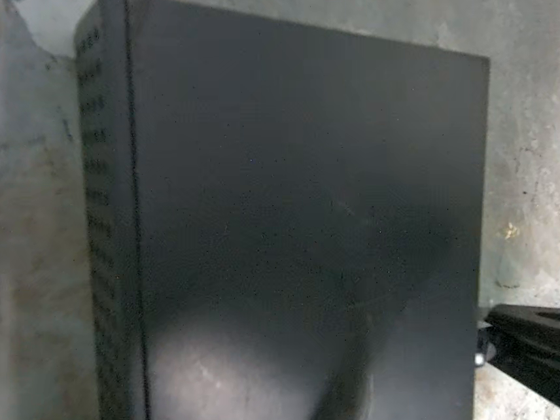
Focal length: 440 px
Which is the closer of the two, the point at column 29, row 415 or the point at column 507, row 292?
point at column 29, row 415
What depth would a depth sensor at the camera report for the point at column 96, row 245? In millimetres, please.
85
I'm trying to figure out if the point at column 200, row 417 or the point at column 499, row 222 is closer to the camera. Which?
point at column 200, row 417
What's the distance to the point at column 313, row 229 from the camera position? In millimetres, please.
92
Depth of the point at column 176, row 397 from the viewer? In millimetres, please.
77
